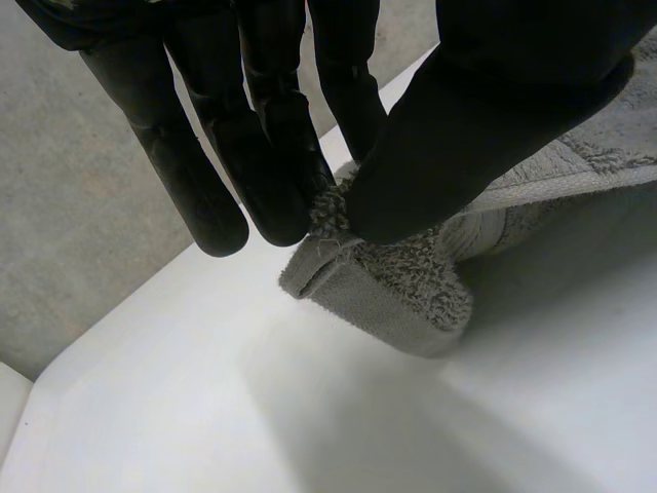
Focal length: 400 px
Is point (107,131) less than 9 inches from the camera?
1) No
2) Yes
1) No
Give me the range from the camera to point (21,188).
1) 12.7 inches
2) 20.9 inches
2) 20.9 inches
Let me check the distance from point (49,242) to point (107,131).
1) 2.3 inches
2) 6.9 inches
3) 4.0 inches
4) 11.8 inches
2) 6.9 inches
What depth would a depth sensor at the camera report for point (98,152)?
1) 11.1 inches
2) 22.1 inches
2) 22.1 inches
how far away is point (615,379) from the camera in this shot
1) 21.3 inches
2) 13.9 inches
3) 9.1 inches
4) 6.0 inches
4) 6.0 inches
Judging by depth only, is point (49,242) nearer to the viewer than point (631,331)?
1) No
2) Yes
1) No
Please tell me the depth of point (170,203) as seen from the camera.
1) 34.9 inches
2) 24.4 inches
2) 24.4 inches
